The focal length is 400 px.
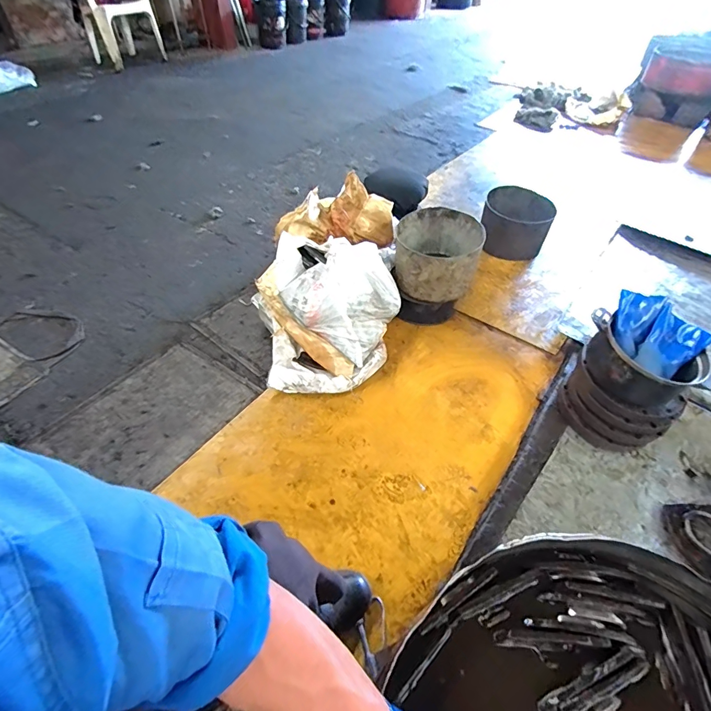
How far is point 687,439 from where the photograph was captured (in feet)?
3.657

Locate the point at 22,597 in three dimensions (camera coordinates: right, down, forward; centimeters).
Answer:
(-13.1, 9.5, 15.7)

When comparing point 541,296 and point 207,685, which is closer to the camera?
point 207,685

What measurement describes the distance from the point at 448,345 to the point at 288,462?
677 millimetres

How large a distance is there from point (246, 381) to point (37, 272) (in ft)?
3.131

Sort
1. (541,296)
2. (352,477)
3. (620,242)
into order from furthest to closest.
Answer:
(620,242), (541,296), (352,477)

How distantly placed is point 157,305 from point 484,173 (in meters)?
1.861

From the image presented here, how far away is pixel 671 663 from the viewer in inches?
20.03

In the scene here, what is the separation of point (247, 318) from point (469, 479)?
35.80 inches

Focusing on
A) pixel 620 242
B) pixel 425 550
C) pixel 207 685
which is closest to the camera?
pixel 207 685

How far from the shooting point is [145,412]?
113.8 centimetres

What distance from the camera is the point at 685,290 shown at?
5.230 ft

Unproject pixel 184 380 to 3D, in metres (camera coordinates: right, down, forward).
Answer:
(-0.527, 0.077, 1.230)

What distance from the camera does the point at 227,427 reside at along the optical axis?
1132 mm

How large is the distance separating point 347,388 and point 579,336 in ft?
2.660

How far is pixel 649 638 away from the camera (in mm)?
529

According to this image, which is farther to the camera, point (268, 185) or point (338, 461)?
point (268, 185)

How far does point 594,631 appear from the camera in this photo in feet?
1.700

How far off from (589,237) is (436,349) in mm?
1031

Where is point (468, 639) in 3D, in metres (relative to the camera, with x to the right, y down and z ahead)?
(0.143, 0.361, 0.508)

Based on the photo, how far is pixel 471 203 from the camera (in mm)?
2006

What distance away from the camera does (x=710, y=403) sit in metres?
1.215

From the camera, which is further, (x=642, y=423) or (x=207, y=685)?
(x=642, y=423)
